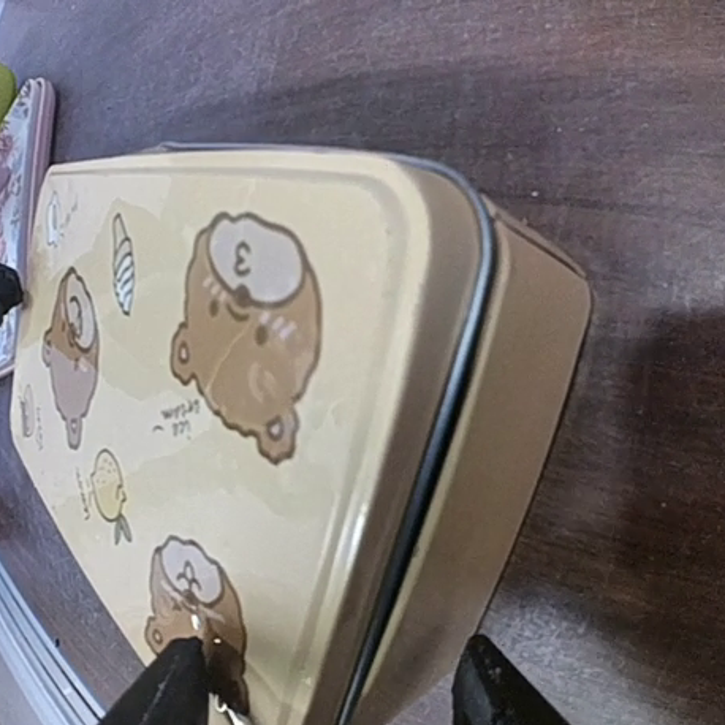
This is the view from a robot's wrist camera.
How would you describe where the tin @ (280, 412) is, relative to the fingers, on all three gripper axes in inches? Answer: 0 to the left, 2 up, 0 forward
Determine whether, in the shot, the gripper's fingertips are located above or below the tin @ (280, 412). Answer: below
